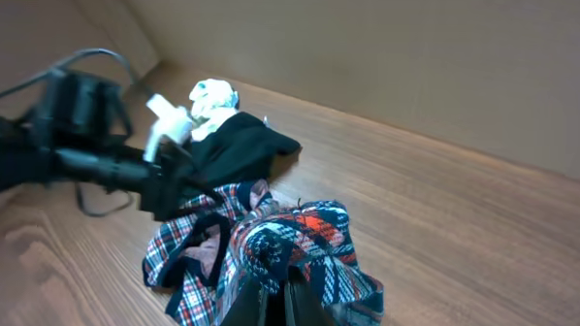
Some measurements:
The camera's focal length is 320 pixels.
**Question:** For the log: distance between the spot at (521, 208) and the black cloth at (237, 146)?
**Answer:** approximately 492 mm

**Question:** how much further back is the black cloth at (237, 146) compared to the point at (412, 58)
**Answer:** approximately 135 mm

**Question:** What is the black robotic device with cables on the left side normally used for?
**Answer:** gripping and moving objects

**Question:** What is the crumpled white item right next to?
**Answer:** the black cloth

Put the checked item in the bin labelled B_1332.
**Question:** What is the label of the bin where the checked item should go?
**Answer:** B_1332

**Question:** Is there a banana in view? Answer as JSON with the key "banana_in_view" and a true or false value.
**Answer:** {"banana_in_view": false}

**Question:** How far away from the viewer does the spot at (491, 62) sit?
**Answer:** approximately 422 mm

